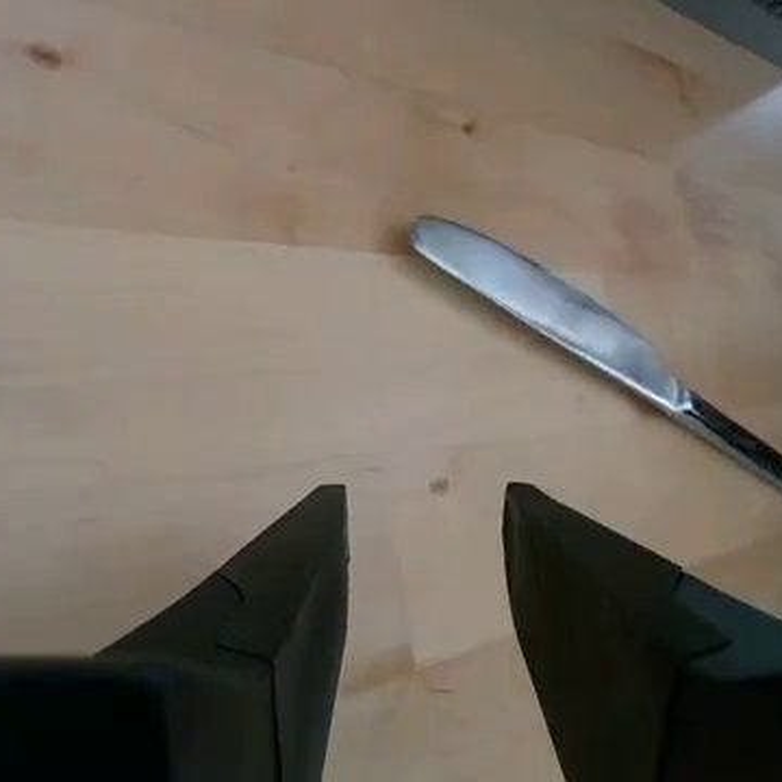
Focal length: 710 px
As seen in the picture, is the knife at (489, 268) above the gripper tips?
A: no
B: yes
B: yes
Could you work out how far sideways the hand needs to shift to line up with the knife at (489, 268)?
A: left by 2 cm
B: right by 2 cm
B: right by 2 cm
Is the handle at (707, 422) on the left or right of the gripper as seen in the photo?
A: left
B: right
B: right
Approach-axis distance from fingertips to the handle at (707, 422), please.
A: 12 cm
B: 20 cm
A: 12 cm
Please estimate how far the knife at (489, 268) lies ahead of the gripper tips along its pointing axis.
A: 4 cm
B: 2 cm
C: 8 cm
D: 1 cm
C: 8 cm
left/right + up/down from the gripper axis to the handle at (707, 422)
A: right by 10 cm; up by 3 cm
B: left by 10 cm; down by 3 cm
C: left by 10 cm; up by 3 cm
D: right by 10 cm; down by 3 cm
D: right by 10 cm; down by 3 cm
